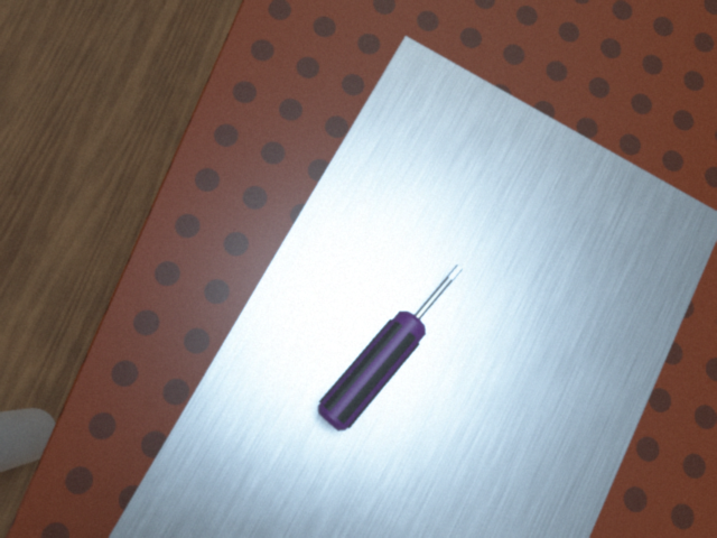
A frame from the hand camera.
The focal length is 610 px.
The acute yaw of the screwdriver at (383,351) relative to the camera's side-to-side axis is 49 deg.
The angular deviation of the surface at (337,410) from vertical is 82 deg.
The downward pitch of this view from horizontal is 79 deg.
